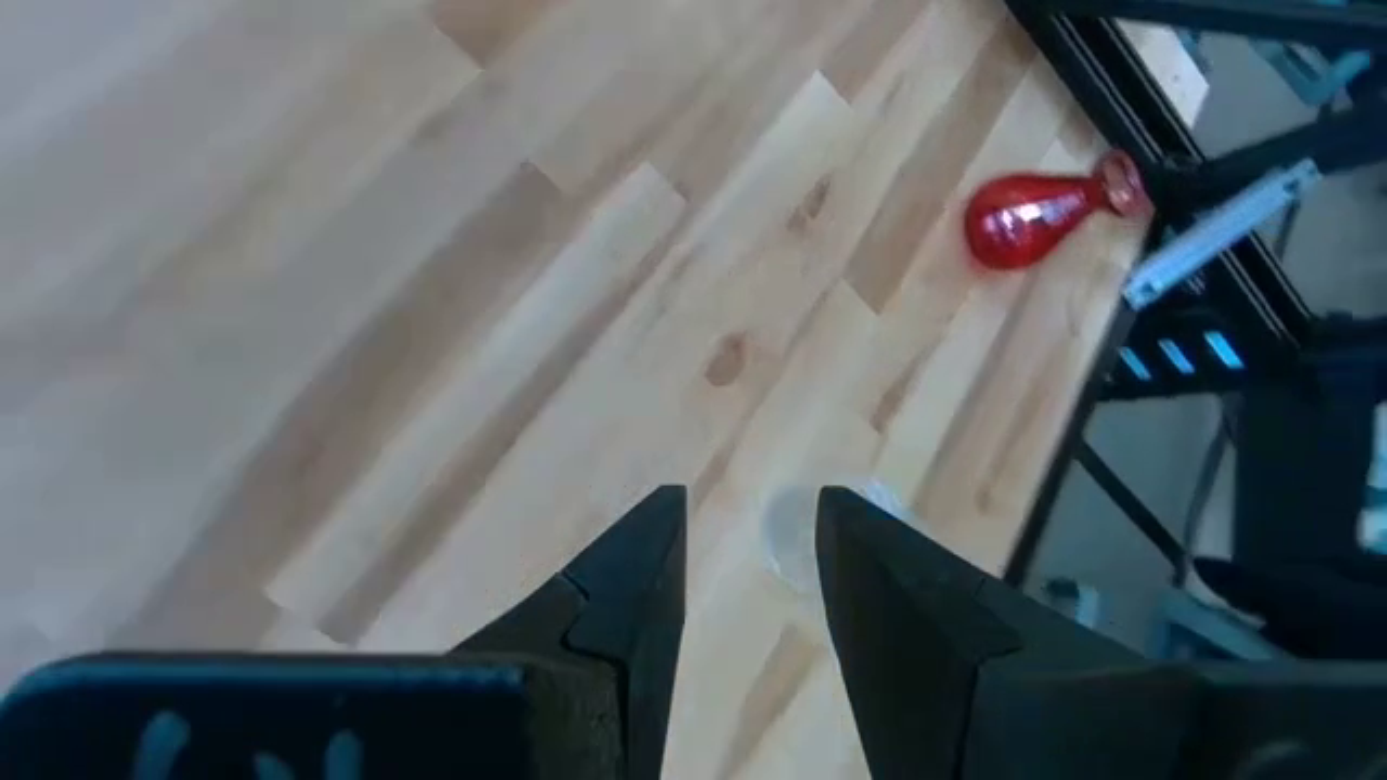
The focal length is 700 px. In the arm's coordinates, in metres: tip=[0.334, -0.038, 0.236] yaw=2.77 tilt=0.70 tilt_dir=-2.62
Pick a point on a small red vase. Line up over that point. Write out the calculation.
Small red vase: at (1028, 206)
Going straight down, the gripper lands at: (472, 521)
Offset right in the picture ≈ 0.335 m
Offset up in the picture ≈ 0.204 m
Picture right, in the arm's axes = (cos(yaw), sin(yaw)) = (cos(2.77), sin(2.77)) = (-0.932, 0.363)
Picture up, in the arm's axes = (-sin(yaw), cos(yaw)) = (-0.363, -0.932)
Move = offset right · picture right + offset up · picture up = 0.335 · (-0.932, 0.363) + 0.204 · (-0.363, -0.932) = (-0.386, -0.069) m
Target = tip + move = (0.334, -0.038) + (-0.386, -0.069) = (-0.052, -0.107) m
Distance to move = √((-0.386)² + (-0.069)²) = 0.392 m
Lined up before moving (within 0.02 m)? 0.392 ≥ 0.02, so no
